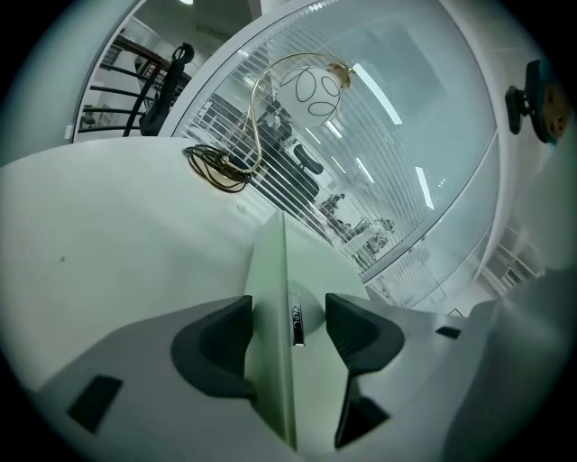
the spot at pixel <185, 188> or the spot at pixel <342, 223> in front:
spot at pixel <185, 188>
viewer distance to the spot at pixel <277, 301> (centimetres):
8
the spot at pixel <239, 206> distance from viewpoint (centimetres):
26
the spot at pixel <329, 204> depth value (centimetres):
46
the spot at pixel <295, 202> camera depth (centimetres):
45
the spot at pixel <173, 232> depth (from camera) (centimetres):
12
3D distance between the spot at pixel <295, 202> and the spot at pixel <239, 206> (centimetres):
23
